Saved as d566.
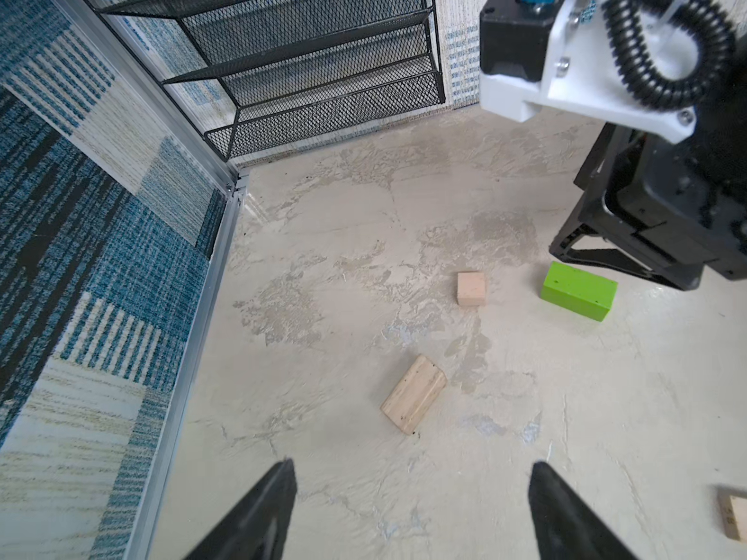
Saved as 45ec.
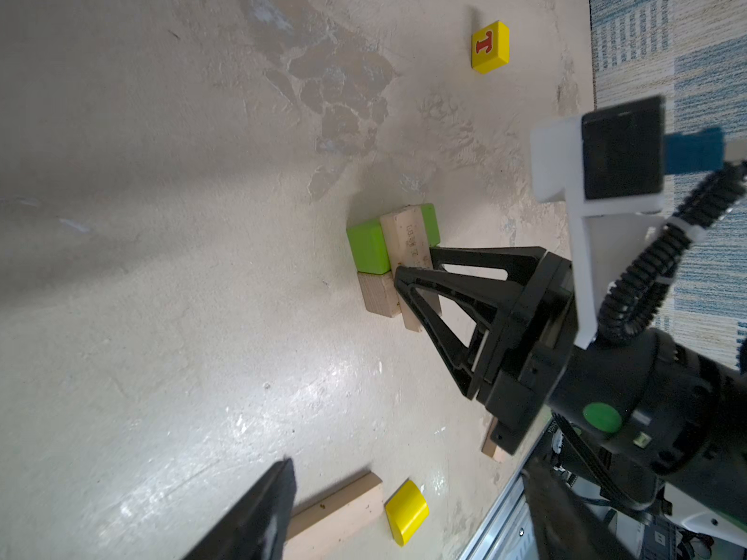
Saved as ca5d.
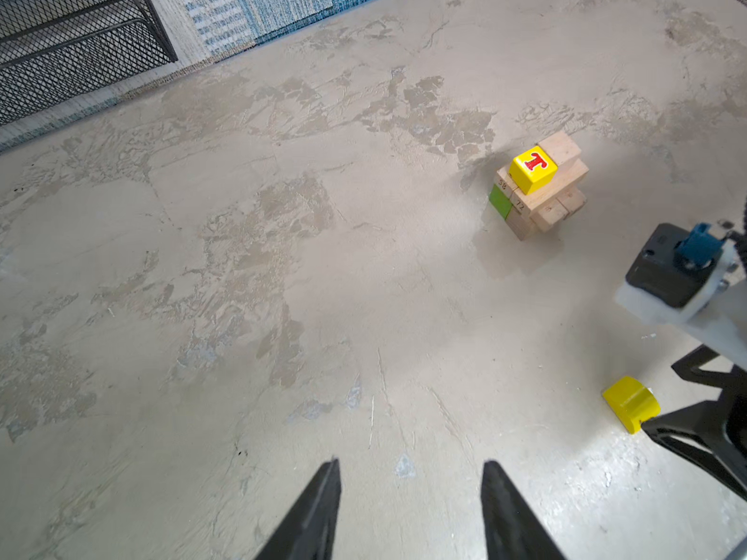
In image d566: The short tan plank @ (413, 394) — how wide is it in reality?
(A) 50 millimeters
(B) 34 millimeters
(B) 34 millimeters
